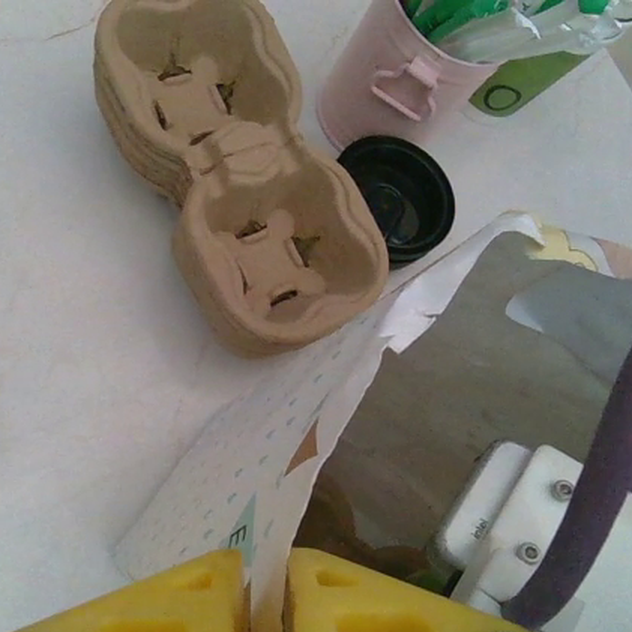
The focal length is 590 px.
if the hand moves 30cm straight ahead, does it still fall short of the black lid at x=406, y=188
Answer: yes
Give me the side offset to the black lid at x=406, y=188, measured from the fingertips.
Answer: Measured left/right from the fingertips, the black lid at x=406, y=188 sits 10.3cm right.
